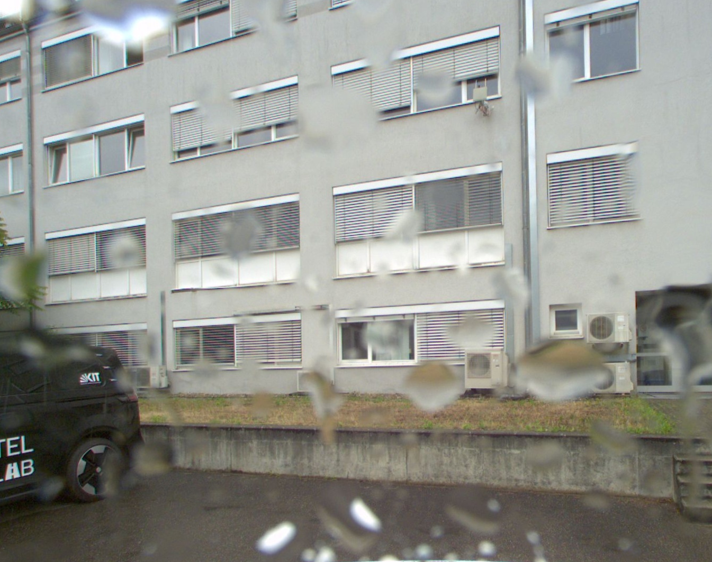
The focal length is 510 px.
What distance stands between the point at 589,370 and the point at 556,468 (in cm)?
507

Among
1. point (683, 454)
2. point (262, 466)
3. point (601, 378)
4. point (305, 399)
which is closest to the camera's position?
point (683, 454)

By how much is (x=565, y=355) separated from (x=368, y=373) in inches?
185

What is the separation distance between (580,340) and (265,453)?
23.1 feet

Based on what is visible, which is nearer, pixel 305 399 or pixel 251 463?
pixel 251 463

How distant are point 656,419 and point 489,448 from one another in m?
2.10

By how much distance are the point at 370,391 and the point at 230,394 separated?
4.16 metres

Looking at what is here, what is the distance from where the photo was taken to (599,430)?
557 centimetres

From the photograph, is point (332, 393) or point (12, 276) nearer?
point (332, 393)

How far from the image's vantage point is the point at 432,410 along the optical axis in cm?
841

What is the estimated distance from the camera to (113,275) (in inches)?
665

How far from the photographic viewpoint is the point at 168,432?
7941 mm

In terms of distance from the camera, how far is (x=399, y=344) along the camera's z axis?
12693 millimetres

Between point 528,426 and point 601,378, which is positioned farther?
point 601,378

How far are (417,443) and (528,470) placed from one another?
1.39 metres

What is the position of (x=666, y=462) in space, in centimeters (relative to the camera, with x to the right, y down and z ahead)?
(333, 189, 496)

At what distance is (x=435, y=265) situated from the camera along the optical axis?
40.5 ft

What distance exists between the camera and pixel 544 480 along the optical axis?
5456 millimetres

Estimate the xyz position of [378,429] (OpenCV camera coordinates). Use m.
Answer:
(0.30, 1.90, 6.45)

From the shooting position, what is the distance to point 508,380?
11000 millimetres

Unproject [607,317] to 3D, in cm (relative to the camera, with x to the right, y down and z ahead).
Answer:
(510, 70, 991)

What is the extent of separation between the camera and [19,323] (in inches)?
716

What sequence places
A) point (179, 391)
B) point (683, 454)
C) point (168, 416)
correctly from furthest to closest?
1. point (179, 391)
2. point (168, 416)
3. point (683, 454)
